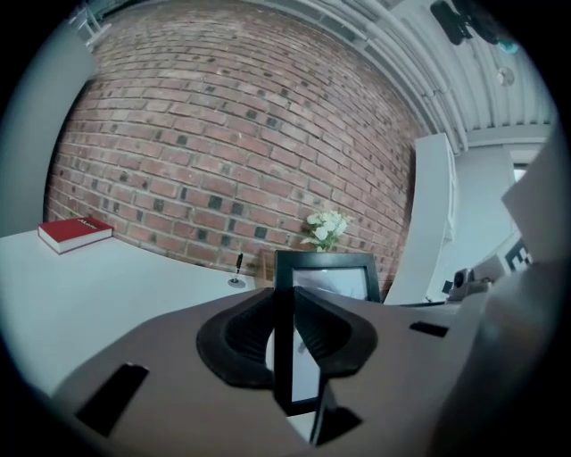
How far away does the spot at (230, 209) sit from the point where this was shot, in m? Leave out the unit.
0.435

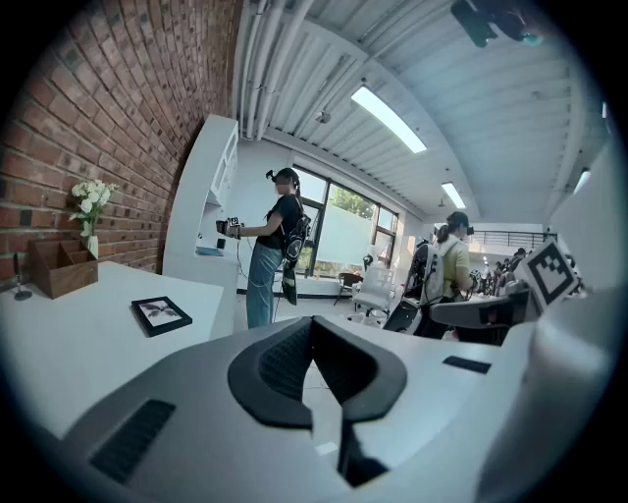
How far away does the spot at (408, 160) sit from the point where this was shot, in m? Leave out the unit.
2.216

